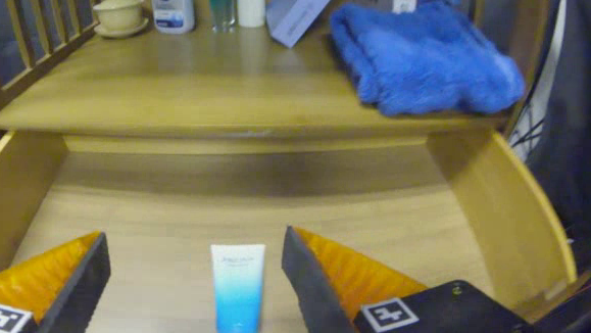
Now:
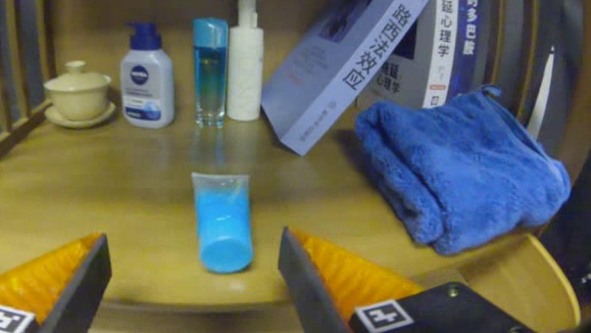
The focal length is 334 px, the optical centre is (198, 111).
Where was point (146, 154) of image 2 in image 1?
[173, 53]
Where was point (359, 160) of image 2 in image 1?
[334, 50]
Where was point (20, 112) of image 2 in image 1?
[75, 29]
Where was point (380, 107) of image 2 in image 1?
[346, 8]
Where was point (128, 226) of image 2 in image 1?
[165, 86]
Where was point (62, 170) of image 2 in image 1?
[111, 63]
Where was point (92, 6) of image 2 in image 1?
out of view
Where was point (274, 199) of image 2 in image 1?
[270, 71]
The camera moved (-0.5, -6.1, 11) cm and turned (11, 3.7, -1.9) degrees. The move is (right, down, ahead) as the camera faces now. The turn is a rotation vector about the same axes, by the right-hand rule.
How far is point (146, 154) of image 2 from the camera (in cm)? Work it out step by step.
In image 1: (173, 53)
Lens distortion: too large to triangulate
Depth ≈ 34.6 cm
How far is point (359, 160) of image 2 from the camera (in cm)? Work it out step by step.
In image 1: (334, 50)
Lens distortion: too large to triangulate
Depth ≈ 31.7 cm
